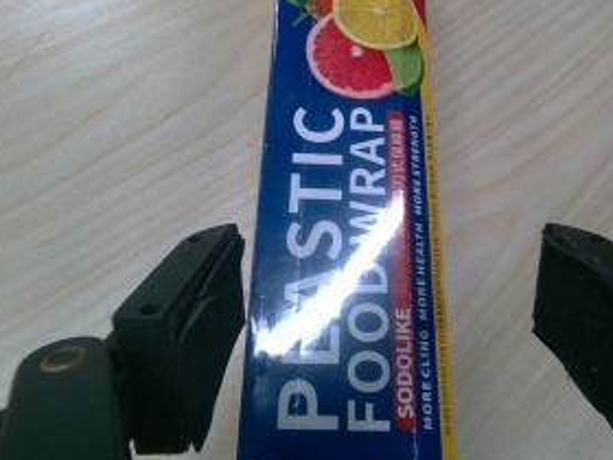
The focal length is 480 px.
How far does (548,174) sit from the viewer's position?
198 mm

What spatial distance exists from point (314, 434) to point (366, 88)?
0.093m

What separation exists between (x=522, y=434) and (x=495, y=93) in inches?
5.65

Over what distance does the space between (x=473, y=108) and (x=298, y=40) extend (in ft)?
0.328

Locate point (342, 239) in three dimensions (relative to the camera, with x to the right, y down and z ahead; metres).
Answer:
(0.009, 0.002, 0.119)

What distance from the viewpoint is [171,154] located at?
7.11 inches

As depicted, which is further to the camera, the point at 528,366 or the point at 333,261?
the point at 528,366

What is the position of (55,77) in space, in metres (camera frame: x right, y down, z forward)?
(-0.095, -0.058, 0.186)

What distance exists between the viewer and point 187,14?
0.204m

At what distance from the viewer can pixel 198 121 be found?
0.186 metres

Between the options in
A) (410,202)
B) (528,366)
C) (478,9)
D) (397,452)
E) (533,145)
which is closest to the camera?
(397,452)

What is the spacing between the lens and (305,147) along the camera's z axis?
0.128 m

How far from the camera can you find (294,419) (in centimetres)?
10.4

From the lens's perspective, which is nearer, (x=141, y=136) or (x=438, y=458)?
(x=438, y=458)

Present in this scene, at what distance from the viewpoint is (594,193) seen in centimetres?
19.8

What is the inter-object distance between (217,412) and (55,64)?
144 millimetres

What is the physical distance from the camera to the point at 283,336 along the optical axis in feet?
0.336

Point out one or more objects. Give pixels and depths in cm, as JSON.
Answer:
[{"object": "box", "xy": [351, 281], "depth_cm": 11.6}]
